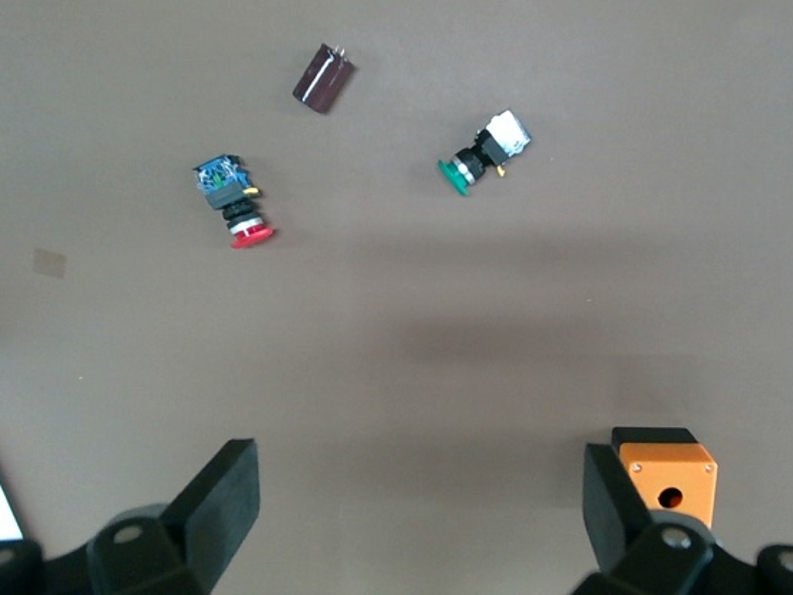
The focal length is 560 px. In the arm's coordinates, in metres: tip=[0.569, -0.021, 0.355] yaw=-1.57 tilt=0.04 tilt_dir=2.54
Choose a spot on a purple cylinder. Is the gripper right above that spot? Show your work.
Purple cylinder: pixel (330, 70)
Going straight down, the gripper lands at: (455, 261)
Offset right in the image: about -0.101 m
Offset up in the image: about 0.168 m
Image right, in the arm's axes = (cos(yaw), sin(yaw)) = (cos(-1.57), sin(-1.57)) = (0.001, -1.000)
Image up, in the arm's axes = (-sin(yaw), cos(yaw)) = (1.000, 0.001)
Move = offset right * image right + offset up * image up = -0.101 * (0.001, -1.000) + 0.168 * (1.000, 0.001) = (0.168, 0.101) m
Goal = tip + move = (0.569, -0.021) + (0.168, 0.101) = (0.737, 0.080) m
Distance to move = sqrt(0.168^2 + 0.101^2) = 0.196 m
Lined up (within 0.02 m)? 0.196 >= 0.02, so no
